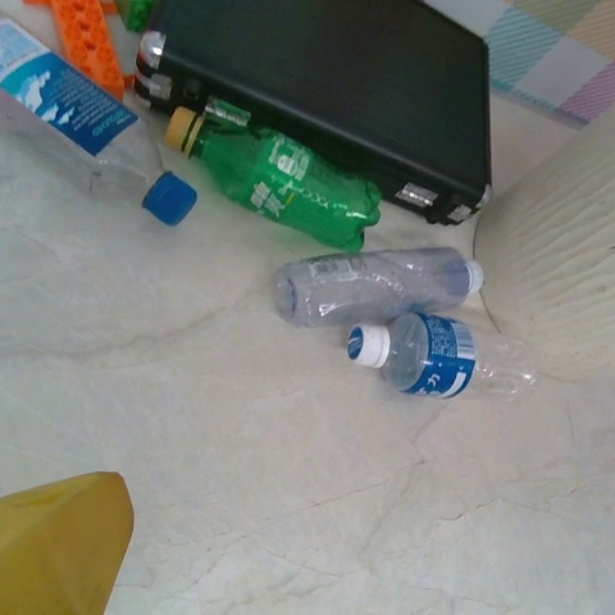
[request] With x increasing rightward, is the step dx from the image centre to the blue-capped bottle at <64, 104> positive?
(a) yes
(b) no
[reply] (b)
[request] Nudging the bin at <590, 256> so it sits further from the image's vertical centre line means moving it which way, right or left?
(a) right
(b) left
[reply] (a)
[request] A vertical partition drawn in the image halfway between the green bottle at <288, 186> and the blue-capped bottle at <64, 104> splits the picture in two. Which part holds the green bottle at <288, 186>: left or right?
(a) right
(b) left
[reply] (a)
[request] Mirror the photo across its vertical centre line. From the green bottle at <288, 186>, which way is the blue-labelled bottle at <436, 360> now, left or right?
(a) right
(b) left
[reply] (b)
